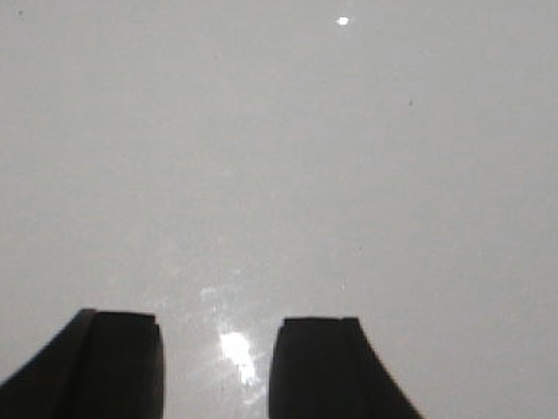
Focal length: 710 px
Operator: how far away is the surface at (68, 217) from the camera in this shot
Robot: 50 centimetres
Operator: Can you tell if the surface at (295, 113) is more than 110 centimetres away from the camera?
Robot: No
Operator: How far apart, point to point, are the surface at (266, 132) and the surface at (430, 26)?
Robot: 18 centimetres
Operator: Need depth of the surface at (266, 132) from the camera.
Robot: 54 centimetres
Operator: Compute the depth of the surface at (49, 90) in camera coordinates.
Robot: 59 centimetres
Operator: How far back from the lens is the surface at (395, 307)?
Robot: 44 centimetres
